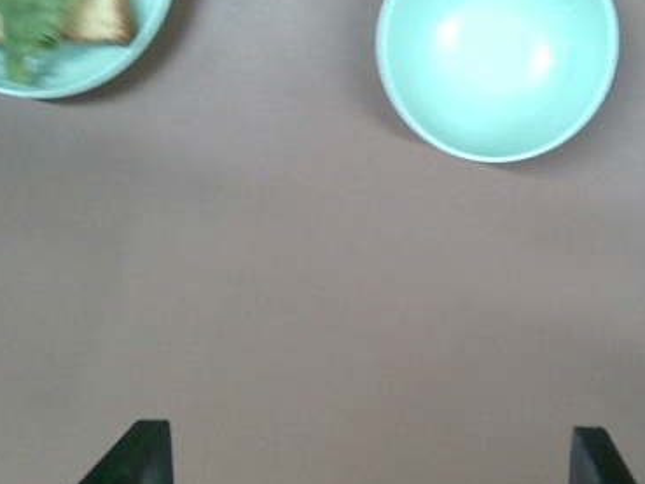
Comparing the green bowl at pixel (500, 41) with the spot at pixel (131, 212), the nearer to the camera is the green bowl at pixel (500, 41).
The camera sees the spot at pixel (130, 299) at a depth of 50.9 centimetres.
The spot at pixel (165, 201) lies at roughly 48.9 centimetres from the camera.
In the real scene, the green bowl at pixel (500, 41) and the spot at pixel (187, 357) are separated by 31.0 centimetres, point to point.
Between the spot at pixel (131, 212) and the spot at pixel (44, 226), the distance is 6.7 centimetres.
The range from the camera to the spot at pixel (44, 226) is 51.1 centimetres.
